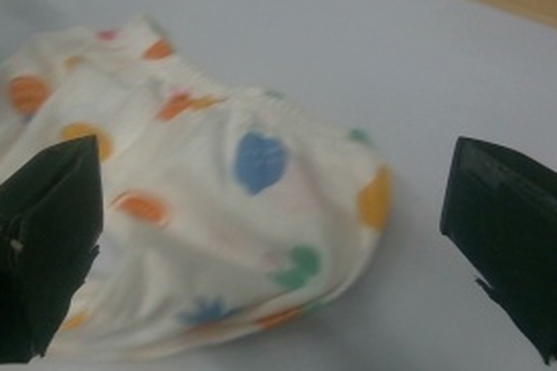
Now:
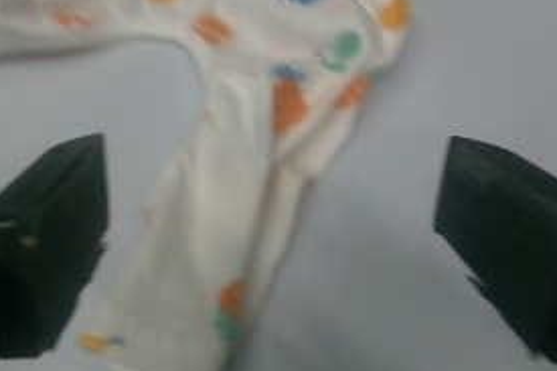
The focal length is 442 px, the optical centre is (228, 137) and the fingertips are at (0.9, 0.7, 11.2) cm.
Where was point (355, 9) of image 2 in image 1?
[317, 208]
